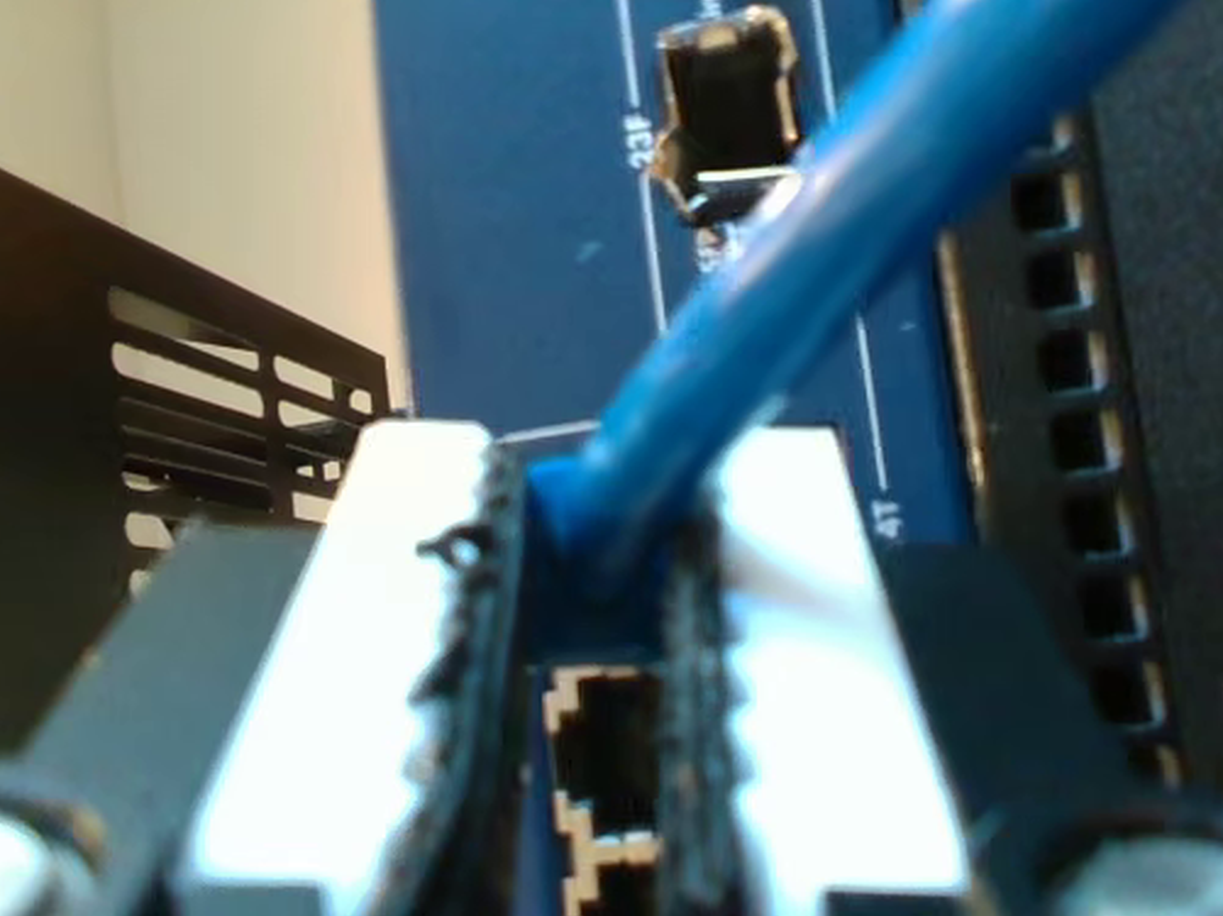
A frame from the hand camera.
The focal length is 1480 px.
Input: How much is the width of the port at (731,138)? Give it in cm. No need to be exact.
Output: 1cm
